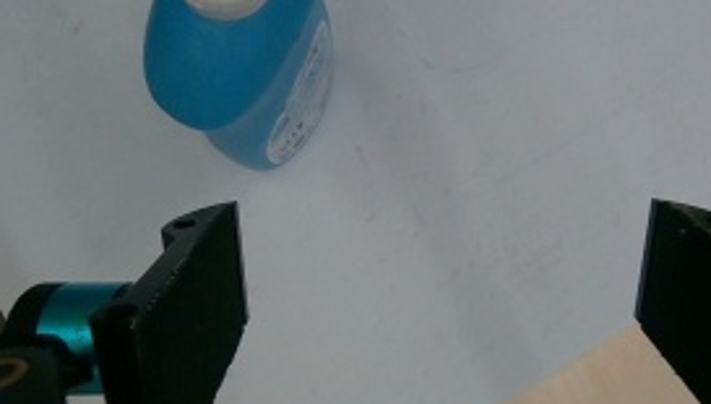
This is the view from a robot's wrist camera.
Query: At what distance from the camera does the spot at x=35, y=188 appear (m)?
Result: ~0.356 m
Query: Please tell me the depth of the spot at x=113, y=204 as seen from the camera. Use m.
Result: ~0.356 m
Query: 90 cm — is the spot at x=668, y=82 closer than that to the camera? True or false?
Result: true
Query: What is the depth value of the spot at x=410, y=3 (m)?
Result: ~0.366 m
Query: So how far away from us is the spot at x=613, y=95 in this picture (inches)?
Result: ~14.4 in
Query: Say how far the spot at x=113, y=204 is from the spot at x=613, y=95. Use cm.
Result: ~32.8 cm
